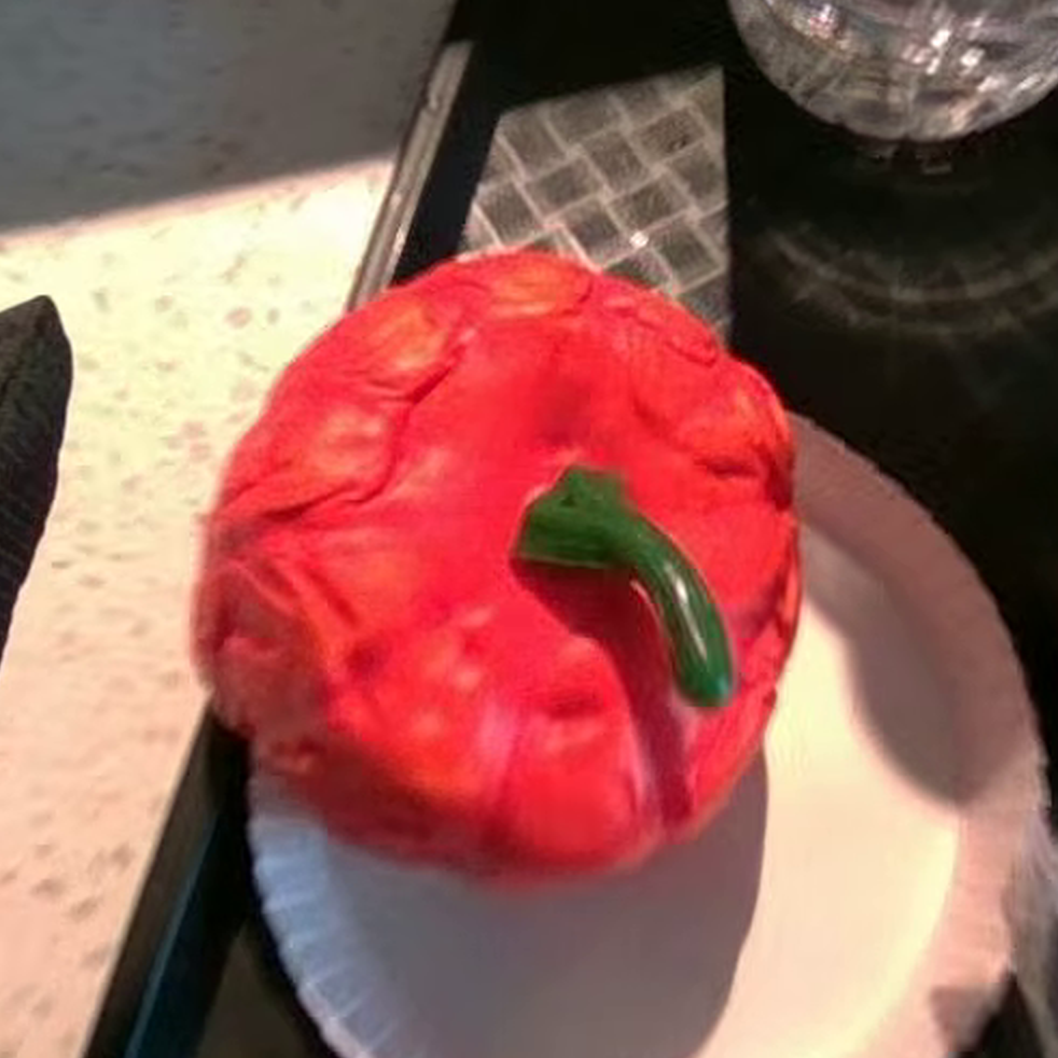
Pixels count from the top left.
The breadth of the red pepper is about 6.7 centimetres.
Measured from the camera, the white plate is 18.8 centimetres away.
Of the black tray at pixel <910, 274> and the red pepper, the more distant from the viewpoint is the black tray.
